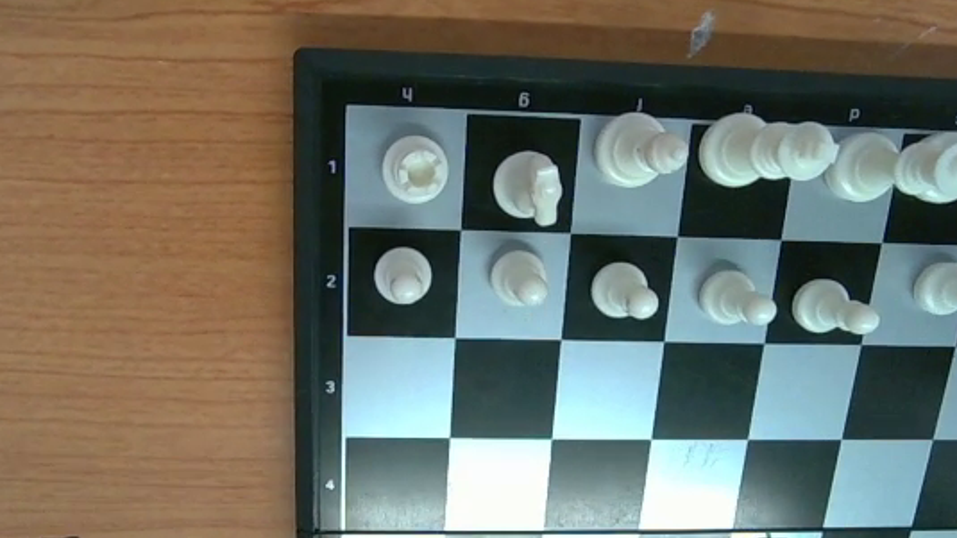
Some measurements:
### What does the white pawn seen at (821, 308) measure lengthwise? (in m) Roughly is fine. Number only.
0.02

### Can you tell how far the board seen at (535, 488) is from the camera? (in m) Roughly is fine. Number only.
0.22

### What's the distance from my viewpoint to the white pawn seen at (821, 308)? (in m) Roughly is fine. Number only.
0.20

